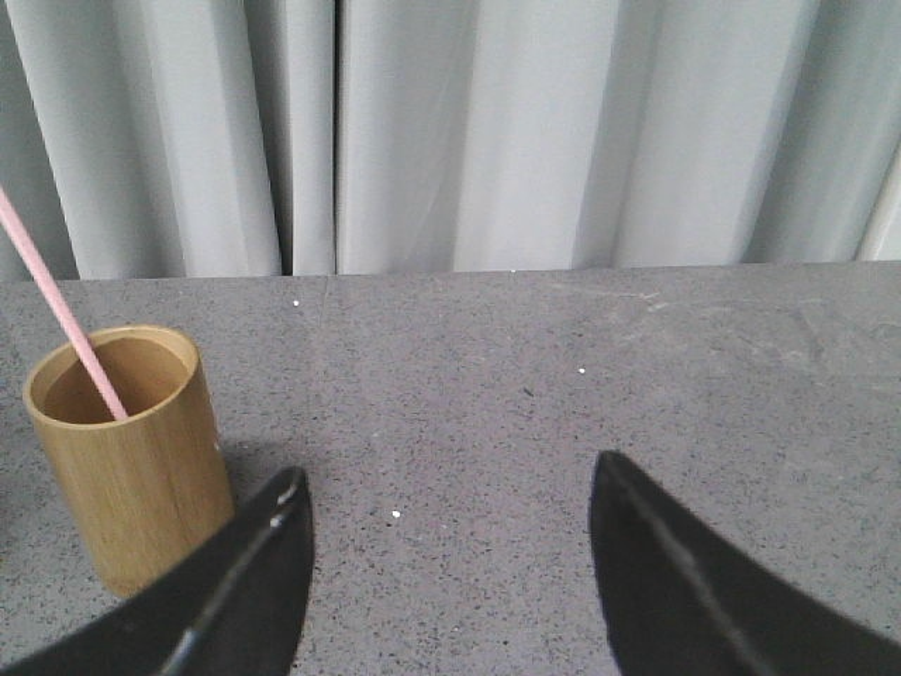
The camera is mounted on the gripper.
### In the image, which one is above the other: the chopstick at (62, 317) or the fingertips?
The chopstick at (62, 317).

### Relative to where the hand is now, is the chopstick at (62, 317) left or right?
Left.

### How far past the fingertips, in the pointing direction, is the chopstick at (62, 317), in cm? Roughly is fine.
23cm.

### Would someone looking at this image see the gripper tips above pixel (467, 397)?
No.

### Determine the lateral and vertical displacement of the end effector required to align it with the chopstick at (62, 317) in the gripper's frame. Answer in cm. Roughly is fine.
20cm to the left; 5cm down.

